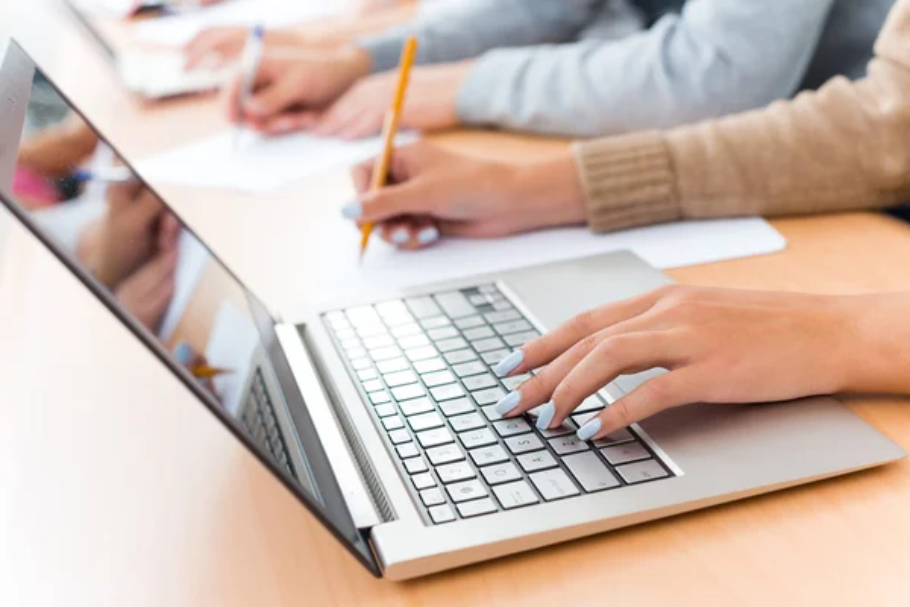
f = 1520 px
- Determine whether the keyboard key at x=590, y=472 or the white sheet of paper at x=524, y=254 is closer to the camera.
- It looks like the keyboard key is nearer.
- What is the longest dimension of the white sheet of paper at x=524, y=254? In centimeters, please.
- Around 32cm long.
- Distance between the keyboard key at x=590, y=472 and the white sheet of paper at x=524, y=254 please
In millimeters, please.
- About 323mm.
